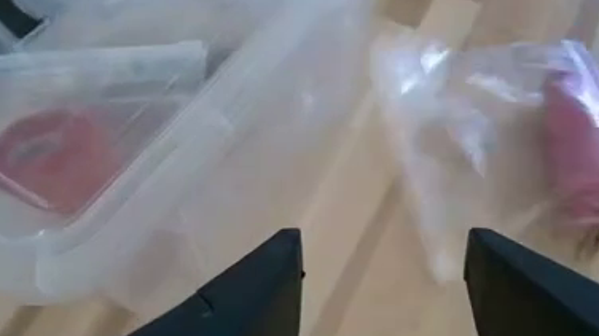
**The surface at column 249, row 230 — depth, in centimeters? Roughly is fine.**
33cm.

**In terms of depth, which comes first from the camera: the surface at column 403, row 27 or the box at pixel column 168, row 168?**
The box at pixel column 168, row 168.

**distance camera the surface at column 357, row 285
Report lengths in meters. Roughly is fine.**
0.31m.

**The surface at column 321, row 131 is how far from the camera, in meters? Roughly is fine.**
0.37m.

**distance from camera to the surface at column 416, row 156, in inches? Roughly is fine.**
14in.

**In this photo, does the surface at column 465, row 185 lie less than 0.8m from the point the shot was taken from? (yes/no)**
Yes.

